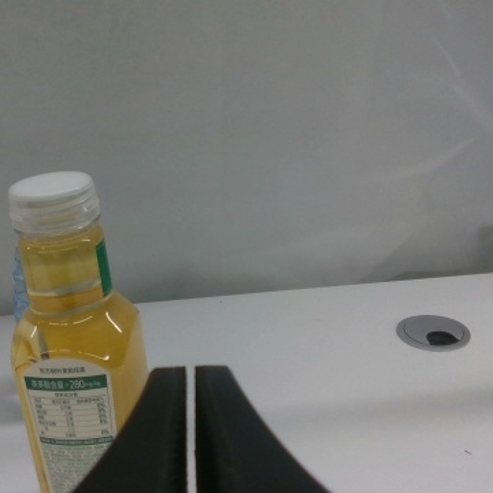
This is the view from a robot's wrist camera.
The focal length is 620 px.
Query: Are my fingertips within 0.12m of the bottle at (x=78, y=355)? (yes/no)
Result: no
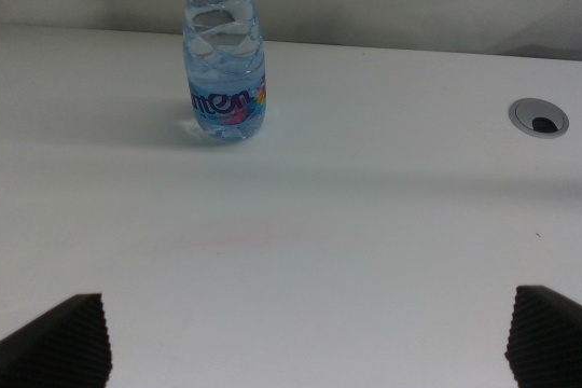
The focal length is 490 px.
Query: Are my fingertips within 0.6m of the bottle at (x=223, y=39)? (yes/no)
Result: yes
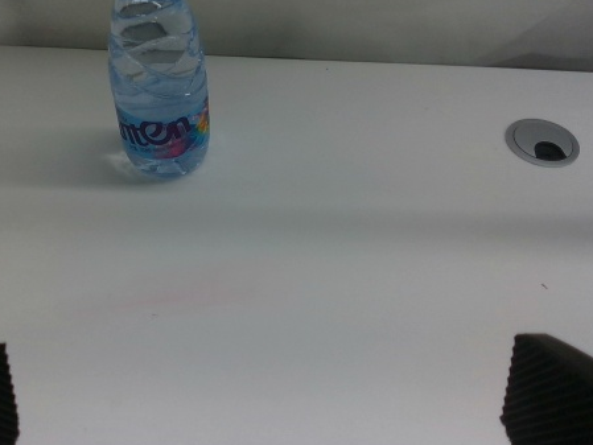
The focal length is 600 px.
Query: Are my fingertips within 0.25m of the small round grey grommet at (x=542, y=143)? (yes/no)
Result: no
